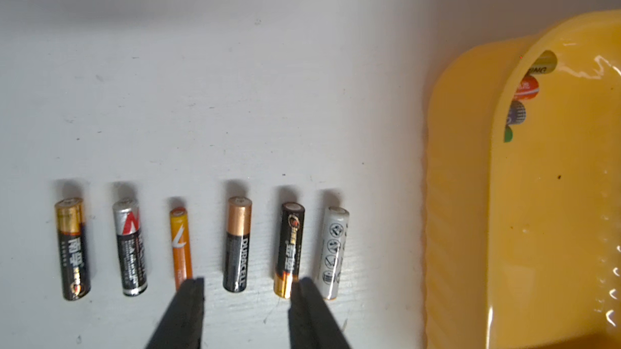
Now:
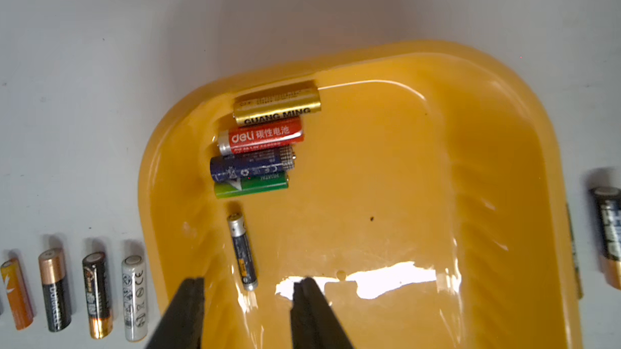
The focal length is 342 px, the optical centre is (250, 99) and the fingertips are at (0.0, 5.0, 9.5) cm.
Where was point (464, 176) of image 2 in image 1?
out of view
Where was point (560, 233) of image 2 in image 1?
out of view
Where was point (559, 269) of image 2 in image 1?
out of view
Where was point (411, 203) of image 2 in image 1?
[591, 165]
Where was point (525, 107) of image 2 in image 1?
out of view
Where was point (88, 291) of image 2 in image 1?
[289, 243]
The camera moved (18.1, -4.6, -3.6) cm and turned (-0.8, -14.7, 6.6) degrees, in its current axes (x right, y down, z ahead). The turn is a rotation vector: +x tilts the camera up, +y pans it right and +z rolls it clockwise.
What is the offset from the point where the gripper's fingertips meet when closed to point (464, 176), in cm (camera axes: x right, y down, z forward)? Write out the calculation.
Same point in image 1: out of view, so can't triangulate
Depth by eye ≈ 18.1 cm
Right of the camera ≈ 11.3 cm
Down from the camera ≈ 3.8 cm
Offset = (right, down, depth) - fingertips = (11.3, 3.8, 18.1) - (0.0, 5.0, 9.5) = (11.3, -1.2, 8.6) cm
Between the fingers? no
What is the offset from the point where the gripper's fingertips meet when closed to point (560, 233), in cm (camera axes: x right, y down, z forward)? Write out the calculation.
Same point in image 1: out of view, so can't triangulate
Depth by eye ≈ 12.8 cm
Right of the camera ≈ 11.7 cm
Down from the camera ≈ 4.7 cm
Offset = (right, down, depth) - fingertips = (11.7, 4.7, 12.8) - (0.0, 5.0, 9.5) = (11.7, -0.3, 3.3) cm
Between the fingers? no
